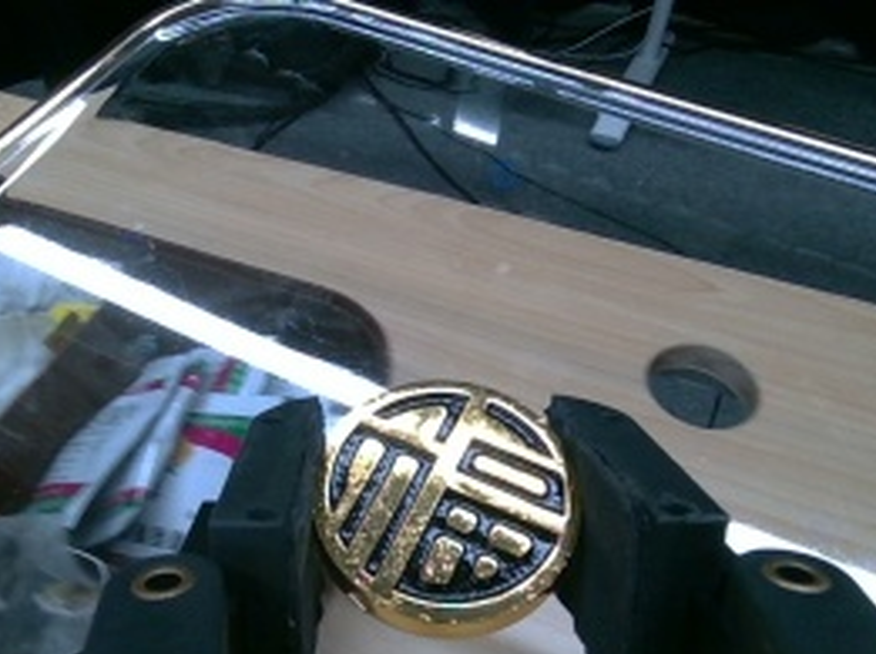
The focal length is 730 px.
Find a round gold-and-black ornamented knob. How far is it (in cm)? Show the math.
Position in the image: (448, 511)
Endpoints: (446, 384), (446, 635)
Size in the image = 635 − 384 = 251 px
Actual size ≈ 3.2 cm
Depth = focal length × actual size / size in the image = 730 × 3.2 / 251 = 9.3 cm
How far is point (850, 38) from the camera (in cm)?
178.7
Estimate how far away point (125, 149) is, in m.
0.46
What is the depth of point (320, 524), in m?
0.09
